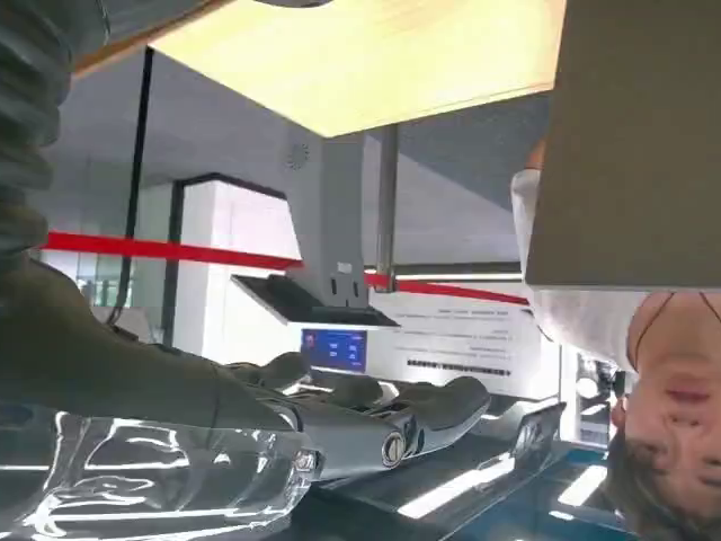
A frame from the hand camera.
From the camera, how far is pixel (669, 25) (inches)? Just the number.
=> 12.3
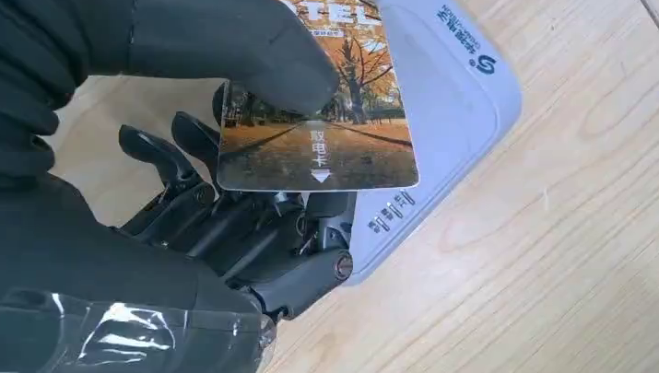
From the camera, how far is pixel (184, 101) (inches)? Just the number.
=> 7.3
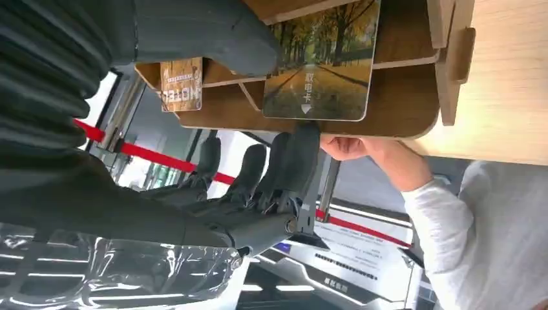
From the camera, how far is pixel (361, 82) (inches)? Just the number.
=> 4.0
